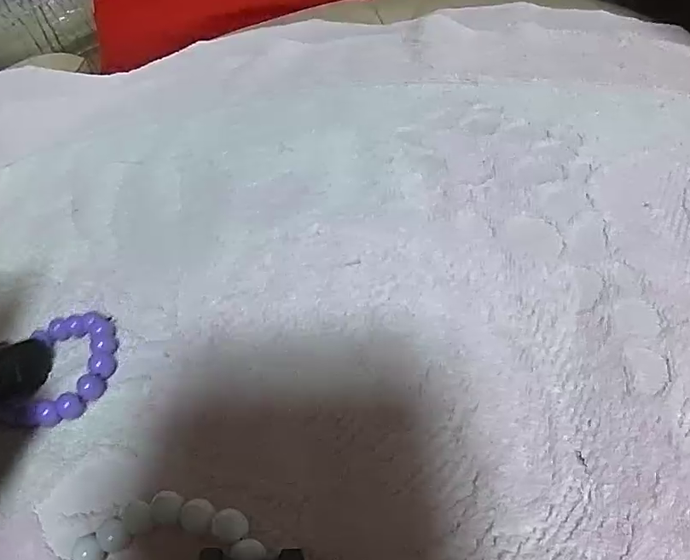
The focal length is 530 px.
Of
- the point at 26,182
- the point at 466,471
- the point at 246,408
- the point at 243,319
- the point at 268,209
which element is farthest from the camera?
the point at 26,182

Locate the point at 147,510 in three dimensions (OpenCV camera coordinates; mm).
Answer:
(-54, 62, 126)

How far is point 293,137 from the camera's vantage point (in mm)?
258

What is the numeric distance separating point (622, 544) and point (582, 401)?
0.136 ft

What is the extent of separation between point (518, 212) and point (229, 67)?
269mm

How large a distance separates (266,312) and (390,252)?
0.048 m

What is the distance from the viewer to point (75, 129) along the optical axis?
39.2cm

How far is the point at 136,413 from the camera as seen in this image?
0.505 ft

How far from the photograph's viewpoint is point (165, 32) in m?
0.603

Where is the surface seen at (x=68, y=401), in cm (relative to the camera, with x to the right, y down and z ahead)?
(-9.5, 3.9, 15.9)

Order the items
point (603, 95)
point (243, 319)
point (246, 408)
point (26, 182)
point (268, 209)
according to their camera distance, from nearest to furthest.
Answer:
point (246, 408) → point (243, 319) → point (268, 209) → point (603, 95) → point (26, 182)

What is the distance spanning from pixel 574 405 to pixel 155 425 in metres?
0.125

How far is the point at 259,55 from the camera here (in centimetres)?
37.0

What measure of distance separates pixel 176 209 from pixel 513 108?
0.170m

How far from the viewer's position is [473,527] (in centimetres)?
11.5

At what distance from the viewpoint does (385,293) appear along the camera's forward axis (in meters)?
0.173

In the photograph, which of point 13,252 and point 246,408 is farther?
point 13,252

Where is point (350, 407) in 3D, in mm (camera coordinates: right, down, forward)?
(2, 36, 145)

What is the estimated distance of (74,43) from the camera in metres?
0.834

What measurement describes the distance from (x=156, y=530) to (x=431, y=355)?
0.094m

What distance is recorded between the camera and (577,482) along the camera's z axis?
0.390 ft

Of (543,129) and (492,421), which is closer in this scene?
(492,421)

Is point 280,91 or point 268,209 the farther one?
point 280,91
